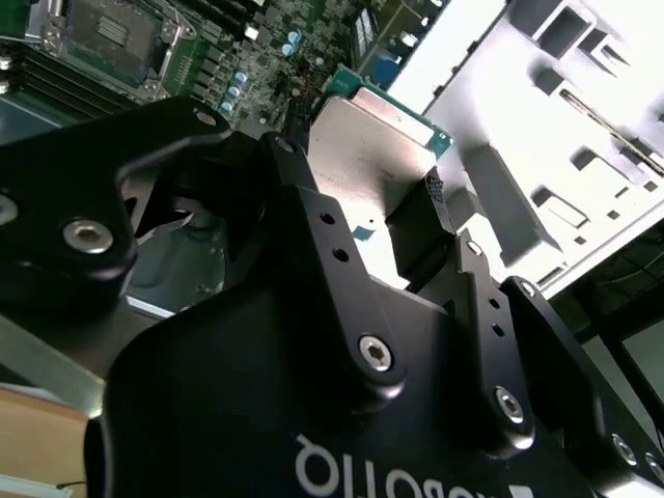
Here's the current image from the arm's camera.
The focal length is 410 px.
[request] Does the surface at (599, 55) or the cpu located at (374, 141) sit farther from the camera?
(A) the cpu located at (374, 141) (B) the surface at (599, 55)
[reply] B
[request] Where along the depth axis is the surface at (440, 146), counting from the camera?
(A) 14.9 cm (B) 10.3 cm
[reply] A
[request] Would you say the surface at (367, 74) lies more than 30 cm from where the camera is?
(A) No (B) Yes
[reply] A
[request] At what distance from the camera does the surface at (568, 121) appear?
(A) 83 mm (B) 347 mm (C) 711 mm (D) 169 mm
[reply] B
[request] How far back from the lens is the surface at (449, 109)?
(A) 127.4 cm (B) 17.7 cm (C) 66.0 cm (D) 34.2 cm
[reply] D
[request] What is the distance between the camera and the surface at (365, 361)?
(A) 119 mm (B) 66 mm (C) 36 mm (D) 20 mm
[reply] B
